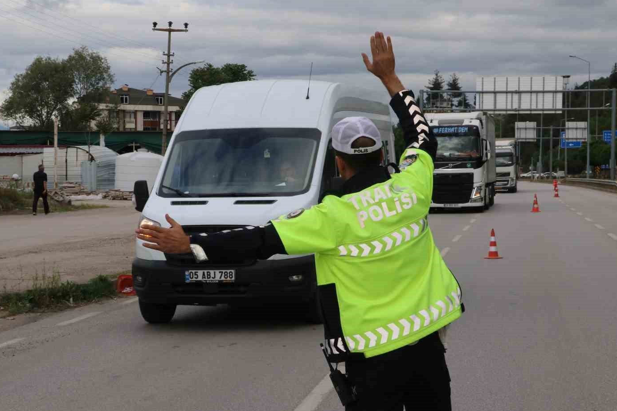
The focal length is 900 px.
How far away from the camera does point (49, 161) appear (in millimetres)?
55697

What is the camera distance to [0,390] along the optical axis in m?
6.67

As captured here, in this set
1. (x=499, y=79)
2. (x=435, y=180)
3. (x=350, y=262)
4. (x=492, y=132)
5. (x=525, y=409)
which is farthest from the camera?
(x=499, y=79)

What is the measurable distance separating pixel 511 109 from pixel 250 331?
50.8 metres

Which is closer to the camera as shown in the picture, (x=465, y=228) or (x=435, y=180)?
(x=465, y=228)

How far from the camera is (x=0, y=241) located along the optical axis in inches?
806

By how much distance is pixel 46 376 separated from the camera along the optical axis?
23.3 feet

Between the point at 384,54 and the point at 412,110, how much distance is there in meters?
0.31

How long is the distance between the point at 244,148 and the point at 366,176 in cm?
679

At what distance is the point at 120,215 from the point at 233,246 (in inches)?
1194

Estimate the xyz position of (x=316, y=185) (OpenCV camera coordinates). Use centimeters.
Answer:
(8, -21, 955)

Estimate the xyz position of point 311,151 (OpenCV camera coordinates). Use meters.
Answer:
(0.03, -0.59, 9.90)

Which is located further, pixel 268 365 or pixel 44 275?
pixel 44 275

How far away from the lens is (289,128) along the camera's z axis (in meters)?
10.1

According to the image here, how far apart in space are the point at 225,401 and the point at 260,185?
382 cm

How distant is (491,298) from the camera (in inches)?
439

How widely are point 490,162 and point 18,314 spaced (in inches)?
1096

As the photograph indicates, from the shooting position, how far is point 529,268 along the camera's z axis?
14.4m

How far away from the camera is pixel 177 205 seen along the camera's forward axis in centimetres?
933

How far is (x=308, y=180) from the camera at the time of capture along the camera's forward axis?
962cm

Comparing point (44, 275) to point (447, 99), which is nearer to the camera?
point (44, 275)

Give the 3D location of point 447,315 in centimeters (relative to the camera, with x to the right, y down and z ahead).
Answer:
(52, 41, 338)

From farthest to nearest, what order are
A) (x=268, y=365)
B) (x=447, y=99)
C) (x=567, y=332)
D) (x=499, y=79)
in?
(x=447, y=99) > (x=499, y=79) > (x=567, y=332) > (x=268, y=365)
